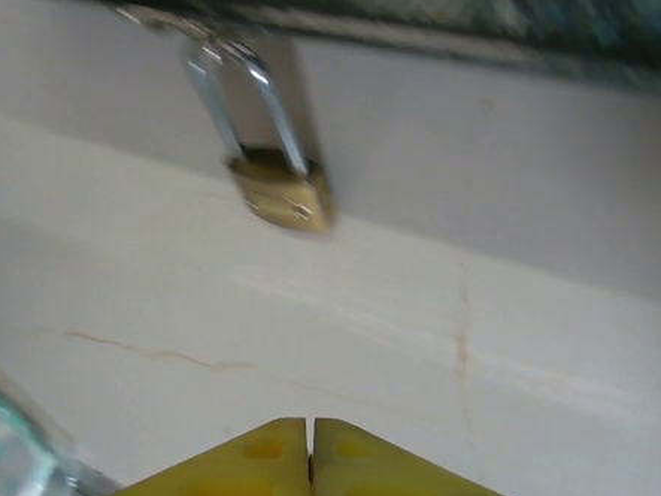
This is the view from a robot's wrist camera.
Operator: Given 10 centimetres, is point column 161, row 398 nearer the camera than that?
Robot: No.
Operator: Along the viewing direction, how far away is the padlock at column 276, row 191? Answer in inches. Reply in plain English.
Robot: The estimated depth of the padlock at column 276, row 191 from the camera is 6.8 inches.
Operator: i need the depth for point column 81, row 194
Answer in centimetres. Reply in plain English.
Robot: Point column 81, row 194 sits 23.3 centimetres from the camera.
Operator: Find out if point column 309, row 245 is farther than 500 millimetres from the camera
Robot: No.
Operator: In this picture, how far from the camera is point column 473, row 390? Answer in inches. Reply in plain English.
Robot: Measured from the camera, point column 473, row 390 is 7.3 inches away.
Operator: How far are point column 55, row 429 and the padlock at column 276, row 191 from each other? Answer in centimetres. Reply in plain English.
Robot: Point column 55, row 429 and the padlock at column 276, row 191 sit about 18.2 centimetres from each other.
